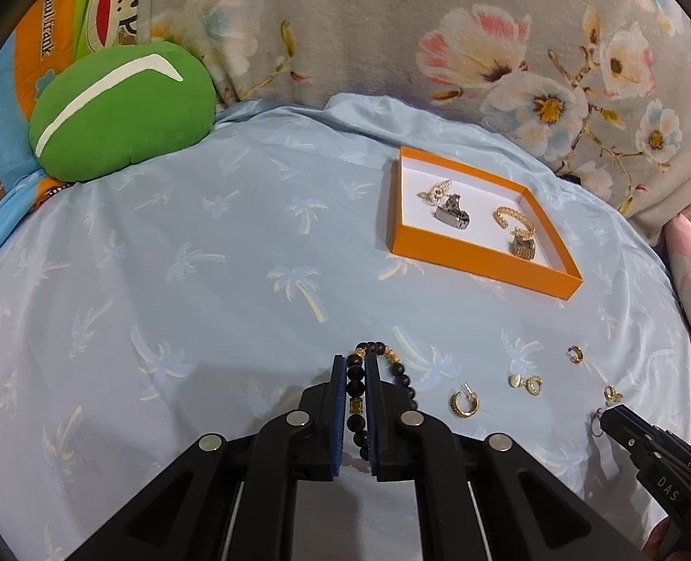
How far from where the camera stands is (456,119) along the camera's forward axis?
442mm

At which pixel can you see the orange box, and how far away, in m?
(476,261), 0.234 m

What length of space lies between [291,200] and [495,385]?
24.4 cm

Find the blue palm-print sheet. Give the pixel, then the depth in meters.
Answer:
(192, 275), 0.192 meters

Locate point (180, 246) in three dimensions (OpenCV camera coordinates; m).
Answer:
(-0.138, -0.029, 0.211)

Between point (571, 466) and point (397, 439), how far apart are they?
0.172m

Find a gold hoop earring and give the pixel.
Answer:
(465, 404)

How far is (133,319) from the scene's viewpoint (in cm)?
15.6

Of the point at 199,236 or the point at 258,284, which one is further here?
the point at 199,236

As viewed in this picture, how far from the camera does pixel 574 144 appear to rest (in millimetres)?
402

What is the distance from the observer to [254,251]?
221 millimetres

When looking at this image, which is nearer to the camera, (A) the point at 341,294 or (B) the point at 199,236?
(A) the point at 341,294

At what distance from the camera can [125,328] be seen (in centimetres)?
14.9

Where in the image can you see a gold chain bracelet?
(511, 218)

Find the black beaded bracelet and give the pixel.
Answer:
(383, 359)

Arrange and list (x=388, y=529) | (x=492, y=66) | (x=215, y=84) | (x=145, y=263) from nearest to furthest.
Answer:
1. (x=388, y=529)
2. (x=145, y=263)
3. (x=492, y=66)
4. (x=215, y=84)

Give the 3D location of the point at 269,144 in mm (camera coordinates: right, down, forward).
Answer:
(-109, -194, 366)

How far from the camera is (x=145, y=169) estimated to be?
0.992 ft

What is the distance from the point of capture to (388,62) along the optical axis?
377mm

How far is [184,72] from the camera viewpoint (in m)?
0.339

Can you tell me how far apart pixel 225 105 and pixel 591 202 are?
2.510ft

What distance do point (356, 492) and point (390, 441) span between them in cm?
7.6
